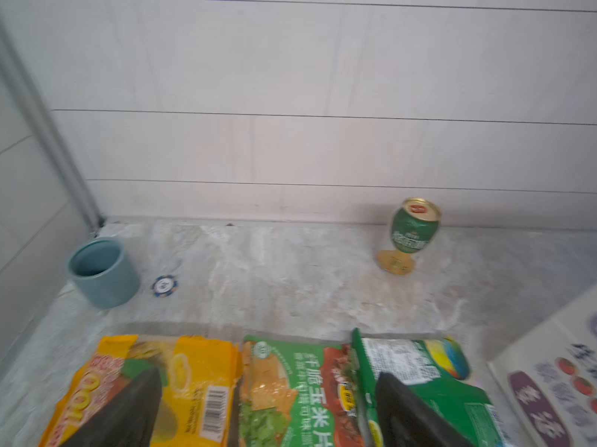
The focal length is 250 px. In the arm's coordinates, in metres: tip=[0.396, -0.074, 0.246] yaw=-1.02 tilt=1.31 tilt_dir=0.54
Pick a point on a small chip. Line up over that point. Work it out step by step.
Small chip: pixel (164, 285)
Going straight down, the gripper lands: below the image
Error right in the image ≈ -0.157 m
Error up in the image ≈ 0.223 m
Image right, in the arm's axes = (cos(yaw), sin(yaw)) = (cos(-1.02), sin(-1.02)) = (0.523, -0.852)
Image up, in the arm's axes = (-sin(yaw), cos(yaw)) = (0.852, 0.523)
Move = error right × image right + error up × image up = -0.157 × (0.523, -0.852) + 0.223 × (0.852, 0.523) = (0.108, 0.250) m
New position = tip + move = (0.396, -0.074) + (0.108, 0.250) = (0.504, 0.176) m
Length of the move = √(0.108² + 0.250²) = 0.272 m
Lined up already (within 0.02 m)? 0.272 ≥ 0.02, so no
